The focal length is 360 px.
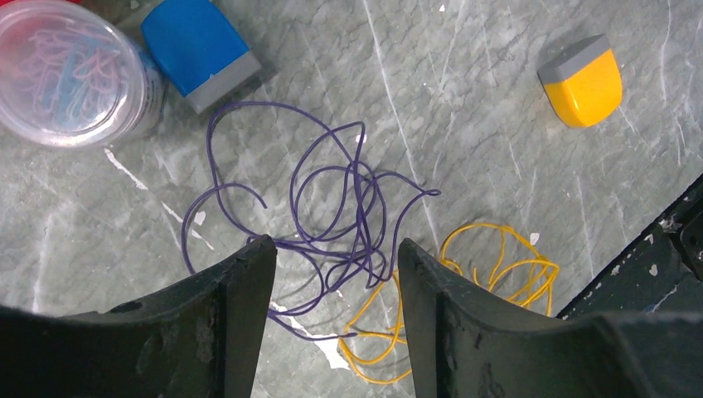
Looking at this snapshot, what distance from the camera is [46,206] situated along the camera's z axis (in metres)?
0.199

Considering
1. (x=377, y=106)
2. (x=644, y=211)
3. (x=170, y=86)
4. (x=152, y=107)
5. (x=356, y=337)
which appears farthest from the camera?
(x=644, y=211)

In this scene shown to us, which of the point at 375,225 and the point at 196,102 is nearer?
the point at 196,102

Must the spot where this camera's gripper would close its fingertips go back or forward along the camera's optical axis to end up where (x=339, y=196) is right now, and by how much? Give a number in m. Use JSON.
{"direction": "forward", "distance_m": 0.088}

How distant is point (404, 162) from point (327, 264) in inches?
3.41

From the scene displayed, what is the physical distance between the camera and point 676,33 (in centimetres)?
27.2

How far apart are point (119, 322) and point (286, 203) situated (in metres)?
0.177

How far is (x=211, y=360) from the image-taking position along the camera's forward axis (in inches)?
3.21

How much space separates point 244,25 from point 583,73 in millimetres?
218

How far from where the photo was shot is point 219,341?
0.282 ft

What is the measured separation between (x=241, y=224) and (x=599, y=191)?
27.6 centimetres

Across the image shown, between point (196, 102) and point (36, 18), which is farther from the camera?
point (196, 102)

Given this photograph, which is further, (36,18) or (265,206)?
(265,206)

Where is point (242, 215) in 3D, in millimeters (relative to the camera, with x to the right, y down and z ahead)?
(-68, 9, 225)

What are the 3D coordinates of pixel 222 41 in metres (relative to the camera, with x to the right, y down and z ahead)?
(-0.066, -0.082, 0.184)

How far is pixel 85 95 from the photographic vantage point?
0.159 meters

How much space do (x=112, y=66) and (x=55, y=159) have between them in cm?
8.0

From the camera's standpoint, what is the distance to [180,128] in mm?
207

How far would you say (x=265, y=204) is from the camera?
0.745 ft

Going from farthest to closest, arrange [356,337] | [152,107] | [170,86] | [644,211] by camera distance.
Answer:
[644,211] > [356,337] > [170,86] > [152,107]

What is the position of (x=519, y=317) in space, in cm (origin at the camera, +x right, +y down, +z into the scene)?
(3.2, 2.2, 6.8)

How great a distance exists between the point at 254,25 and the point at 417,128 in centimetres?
11.8

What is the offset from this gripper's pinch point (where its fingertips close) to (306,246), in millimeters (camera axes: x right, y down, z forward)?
(-23, 13, 89)

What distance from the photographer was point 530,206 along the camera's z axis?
0.272m

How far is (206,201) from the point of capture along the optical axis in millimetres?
219

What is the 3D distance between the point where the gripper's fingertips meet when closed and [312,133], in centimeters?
9.8

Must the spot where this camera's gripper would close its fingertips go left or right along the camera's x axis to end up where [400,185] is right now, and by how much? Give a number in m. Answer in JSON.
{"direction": "right", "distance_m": 0.040}
